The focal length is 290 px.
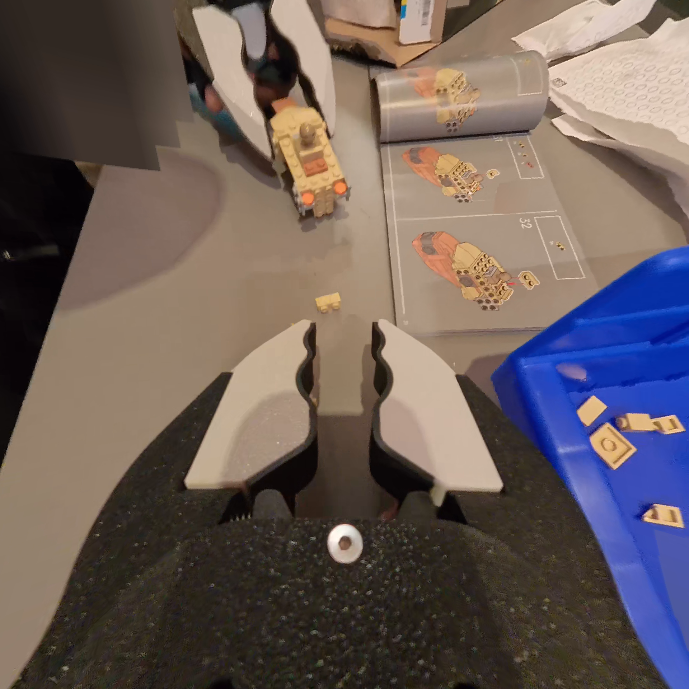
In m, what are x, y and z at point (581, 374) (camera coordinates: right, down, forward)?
(0.108, 0.013, 0.131)

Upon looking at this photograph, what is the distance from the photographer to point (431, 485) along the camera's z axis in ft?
0.21

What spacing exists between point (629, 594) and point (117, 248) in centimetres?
33.5

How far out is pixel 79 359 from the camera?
0.622 ft

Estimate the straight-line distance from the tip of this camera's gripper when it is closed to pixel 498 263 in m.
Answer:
0.12

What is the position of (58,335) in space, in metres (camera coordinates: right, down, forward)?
(-0.196, -0.006, 0.198)

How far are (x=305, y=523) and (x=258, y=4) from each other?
31.8 cm

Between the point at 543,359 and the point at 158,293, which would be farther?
the point at 158,293

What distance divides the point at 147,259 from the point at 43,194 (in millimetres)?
131

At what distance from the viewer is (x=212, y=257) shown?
219mm

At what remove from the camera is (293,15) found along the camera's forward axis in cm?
19.7

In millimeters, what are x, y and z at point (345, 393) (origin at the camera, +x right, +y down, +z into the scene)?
(1, 29, 168)

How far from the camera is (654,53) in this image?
245mm

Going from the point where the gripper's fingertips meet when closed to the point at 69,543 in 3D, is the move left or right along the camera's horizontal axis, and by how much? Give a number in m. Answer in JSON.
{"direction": "left", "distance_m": 0.138}

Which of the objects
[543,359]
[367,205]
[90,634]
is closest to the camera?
[90,634]

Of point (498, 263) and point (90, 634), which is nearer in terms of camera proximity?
point (90, 634)

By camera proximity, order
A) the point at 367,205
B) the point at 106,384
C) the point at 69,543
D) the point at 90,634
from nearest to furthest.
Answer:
the point at 90,634, the point at 69,543, the point at 106,384, the point at 367,205

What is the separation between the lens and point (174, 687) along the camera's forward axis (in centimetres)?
3.6

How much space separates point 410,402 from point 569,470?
2.56 inches

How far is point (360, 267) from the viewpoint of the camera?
0.672 ft

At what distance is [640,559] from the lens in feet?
0.29

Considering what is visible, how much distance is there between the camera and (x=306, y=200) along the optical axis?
0.20 m

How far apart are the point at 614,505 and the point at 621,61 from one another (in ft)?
1.17

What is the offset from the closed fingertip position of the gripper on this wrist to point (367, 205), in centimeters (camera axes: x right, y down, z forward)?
(1.8, -10.0, 8.5)

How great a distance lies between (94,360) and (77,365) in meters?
0.01

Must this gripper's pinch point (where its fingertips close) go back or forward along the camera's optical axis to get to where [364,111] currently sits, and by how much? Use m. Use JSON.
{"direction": "forward", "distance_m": 0.138}

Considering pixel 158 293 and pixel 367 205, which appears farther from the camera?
pixel 367 205
